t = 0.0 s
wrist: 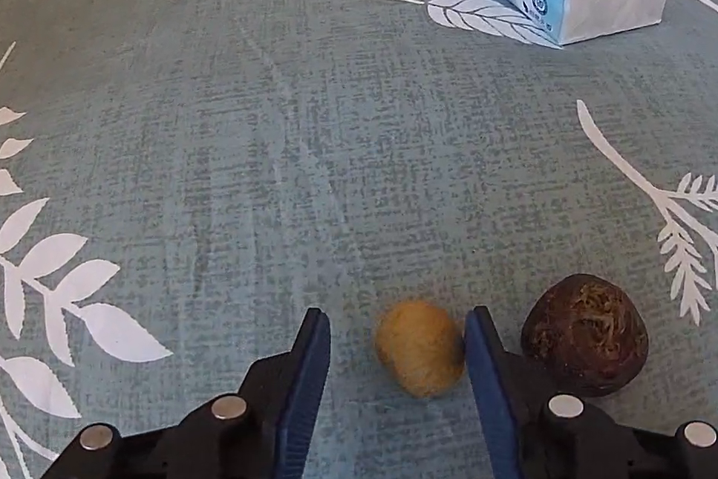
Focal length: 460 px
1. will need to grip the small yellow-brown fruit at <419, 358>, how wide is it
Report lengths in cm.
2.4
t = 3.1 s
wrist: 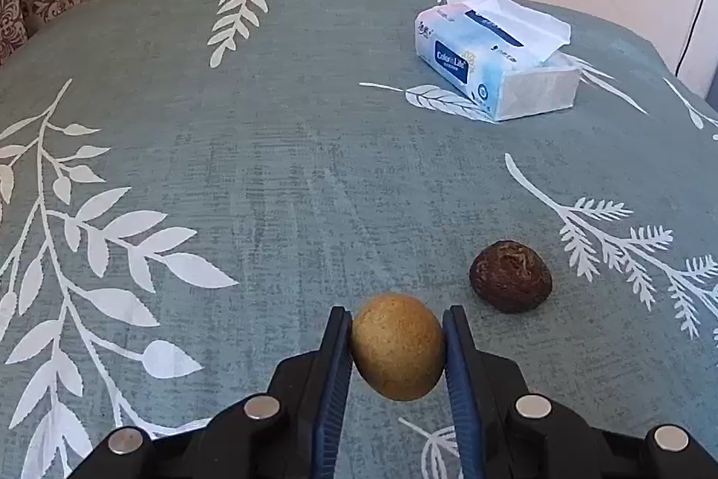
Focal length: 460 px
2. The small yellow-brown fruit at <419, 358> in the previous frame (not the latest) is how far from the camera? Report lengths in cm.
12.0
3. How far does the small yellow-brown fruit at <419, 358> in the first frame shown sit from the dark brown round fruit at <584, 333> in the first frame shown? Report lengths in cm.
4.8
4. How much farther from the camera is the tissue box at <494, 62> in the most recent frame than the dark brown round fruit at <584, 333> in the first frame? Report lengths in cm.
20.1
